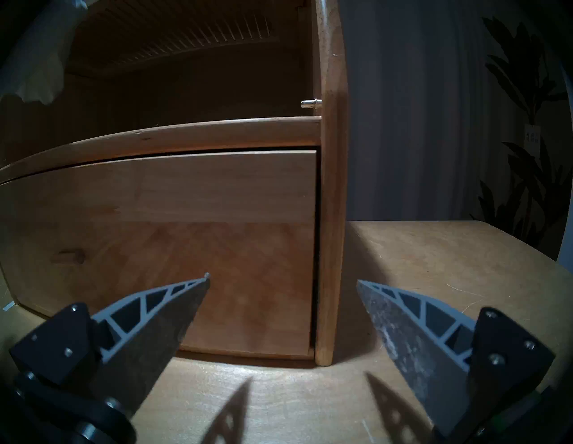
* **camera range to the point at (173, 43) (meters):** 0.27
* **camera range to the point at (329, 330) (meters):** 0.15
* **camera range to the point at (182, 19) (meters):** 0.22
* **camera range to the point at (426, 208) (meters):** 0.96
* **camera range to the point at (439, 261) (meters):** 0.30
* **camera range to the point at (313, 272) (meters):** 0.13
